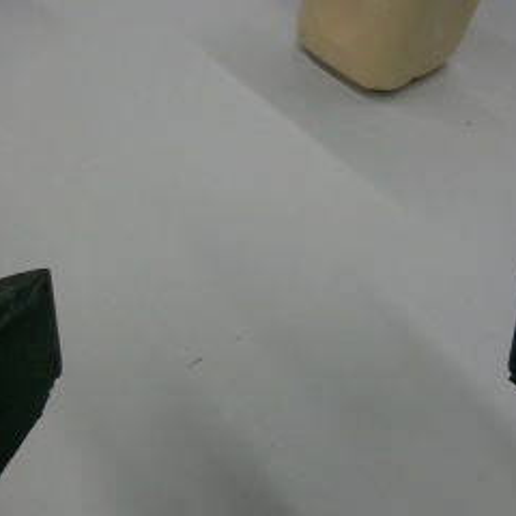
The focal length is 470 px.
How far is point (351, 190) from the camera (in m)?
0.233
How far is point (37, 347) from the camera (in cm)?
7.7
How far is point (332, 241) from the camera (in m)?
0.215
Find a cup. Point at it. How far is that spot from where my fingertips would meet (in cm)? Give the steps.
Where the fingertips would meet: at (281, 284), depth ~ 11.2 cm
Cup: at (385, 35), depth ~ 24.0 cm
Forward = object depth - fingertip depth = 24.0 - 11.2 = 12.8 cm
Right of the fingertips ~ 6.4 cm
Down from the fingertips ~ -12.1 cm
Total distance = sqrt(forward**2 + right**2 + down**2) = sqrt(12.8**2 + 6.4**2 + (-12.1)**2) = 18.7 cm
